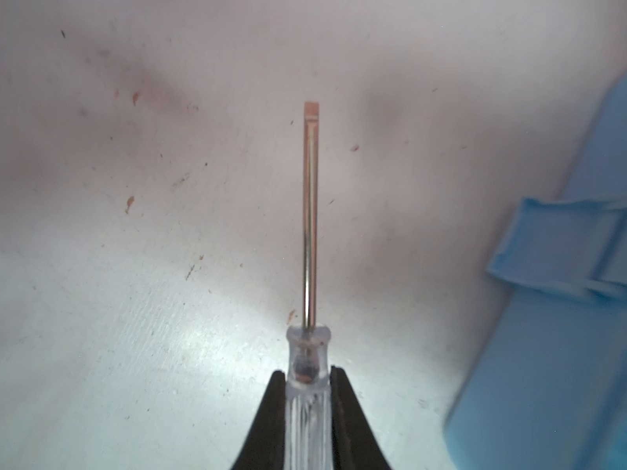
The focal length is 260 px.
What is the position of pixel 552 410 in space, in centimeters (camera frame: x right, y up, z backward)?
(9.6, -6.6, -10.9)

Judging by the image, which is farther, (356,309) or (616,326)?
(356,309)

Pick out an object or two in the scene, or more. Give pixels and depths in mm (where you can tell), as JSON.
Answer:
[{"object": "clear-handled flat screwdriver", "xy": [311, 212]}, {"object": "case", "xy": [595, 326], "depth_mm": 110}]

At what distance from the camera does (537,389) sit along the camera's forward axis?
0.394 ft

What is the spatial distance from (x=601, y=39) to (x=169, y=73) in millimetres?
275

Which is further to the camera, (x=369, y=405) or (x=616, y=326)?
(x=369, y=405)

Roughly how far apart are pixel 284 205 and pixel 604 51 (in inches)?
8.69

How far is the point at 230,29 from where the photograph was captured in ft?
0.552

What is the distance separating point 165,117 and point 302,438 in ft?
0.594

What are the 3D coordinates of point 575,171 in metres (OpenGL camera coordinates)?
(0.160, 0.036, -0.166)

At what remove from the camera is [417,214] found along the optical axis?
0.167 metres

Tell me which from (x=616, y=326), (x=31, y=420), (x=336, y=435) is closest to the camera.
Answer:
(x=336, y=435)

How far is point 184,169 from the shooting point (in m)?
0.165

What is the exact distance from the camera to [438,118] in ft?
0.554

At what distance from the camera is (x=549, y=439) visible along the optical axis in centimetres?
10.5

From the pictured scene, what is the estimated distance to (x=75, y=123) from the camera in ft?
0.542

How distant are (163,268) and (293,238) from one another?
84mm

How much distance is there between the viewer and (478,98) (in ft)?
0.556
